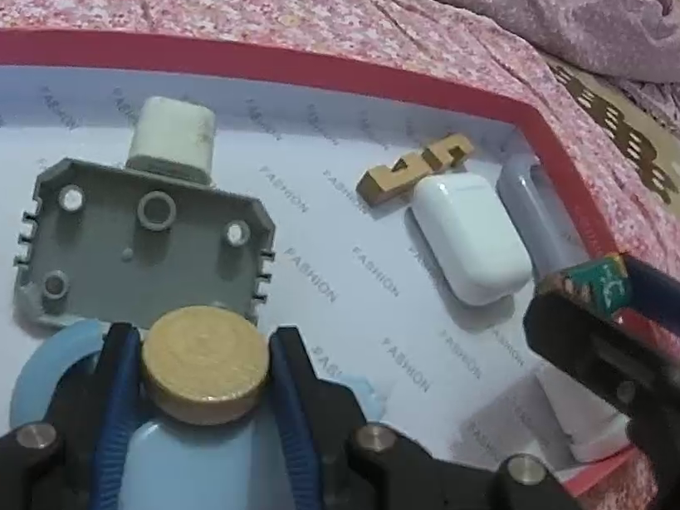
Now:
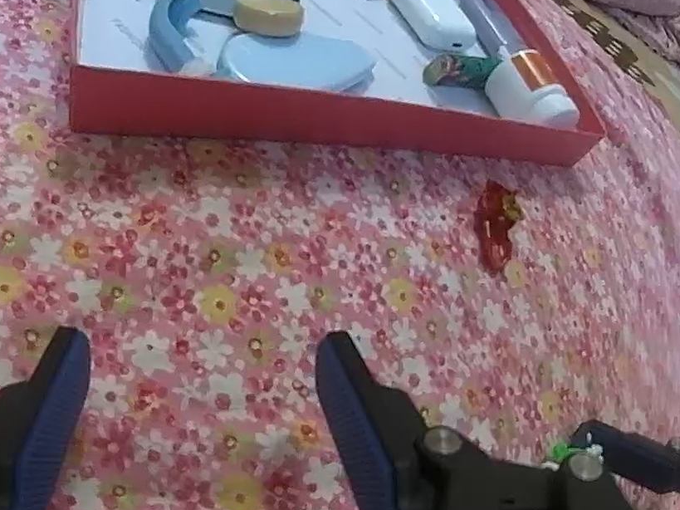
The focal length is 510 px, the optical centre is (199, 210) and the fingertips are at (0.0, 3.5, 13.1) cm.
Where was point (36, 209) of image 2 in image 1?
out of view
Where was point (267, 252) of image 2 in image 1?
out of view
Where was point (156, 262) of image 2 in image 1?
out of view
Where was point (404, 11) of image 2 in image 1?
[432, 237]
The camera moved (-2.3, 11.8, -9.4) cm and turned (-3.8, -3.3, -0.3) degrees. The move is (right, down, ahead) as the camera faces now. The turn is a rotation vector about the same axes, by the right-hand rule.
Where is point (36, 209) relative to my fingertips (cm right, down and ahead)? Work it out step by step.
Match in image 1: out of view, so can't triangulate
Depth by eye ≈ 16.2 cm
Right of the camera ≈ -5.4 cm
Down from the camera ≈ 0.0 cm
From the fingertips = (right, down, depth) - fingertips = (-5.4, 0.0, 16.2) - (0.0, 3.5, 13.1) = (-5.4, -3.5, 3.1) cm
Would closing now pinch that exact spot? no
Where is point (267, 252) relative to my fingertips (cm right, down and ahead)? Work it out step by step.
Match in image 1: out of view, so can't triangulate
Depth by eye ≈ 17.1 cm
Right of the camera = (x - centre x) * depth / focal length = (267 - 199) * 17.1 / 510 = 2.3 cm
Down from the camera = (y - centre y) * depth / focal length = (252 - 210) * 17.1 / 510 = 1.4 cm
From the fingertips = (right, down, depth) - fingertips = (2.3, 1.4, 17.1) - (0.0, 3.5, 13.1) = (2.3, -2.1, 4.0) cm
Would closing now pinch that exact spot? no
